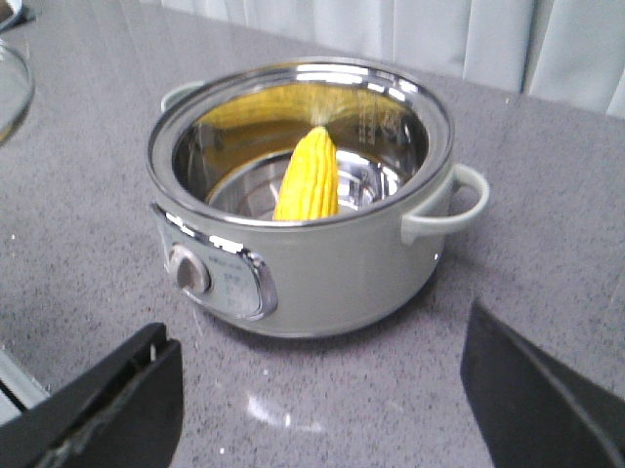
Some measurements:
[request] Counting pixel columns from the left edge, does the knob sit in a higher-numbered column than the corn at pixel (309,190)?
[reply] no
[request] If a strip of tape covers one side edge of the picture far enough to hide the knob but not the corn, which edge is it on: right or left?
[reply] left
